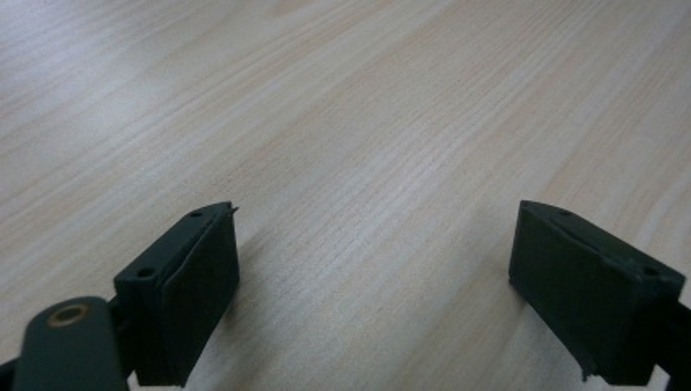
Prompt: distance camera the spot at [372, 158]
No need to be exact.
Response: That's 12 centimeters.

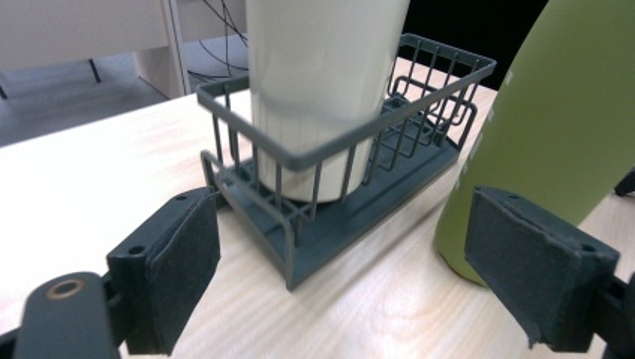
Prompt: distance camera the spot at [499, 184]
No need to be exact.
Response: That's 18 centimeters.

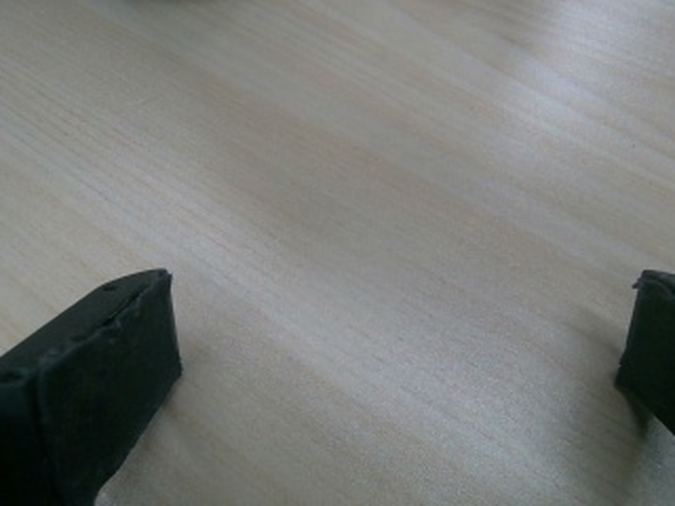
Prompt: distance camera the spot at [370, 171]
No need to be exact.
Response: That's 12 centimeters.

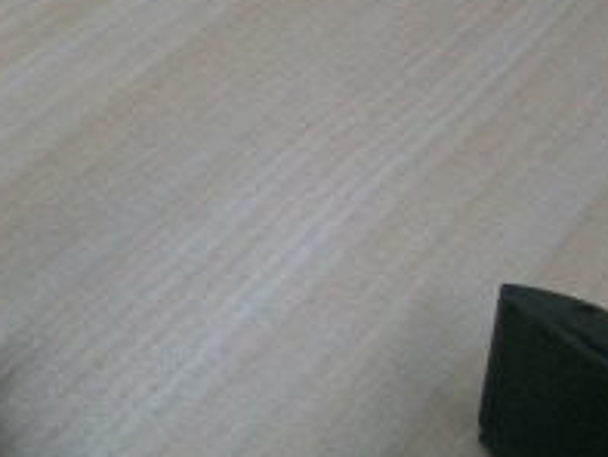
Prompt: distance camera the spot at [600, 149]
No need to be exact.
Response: That's 15 centimeters.

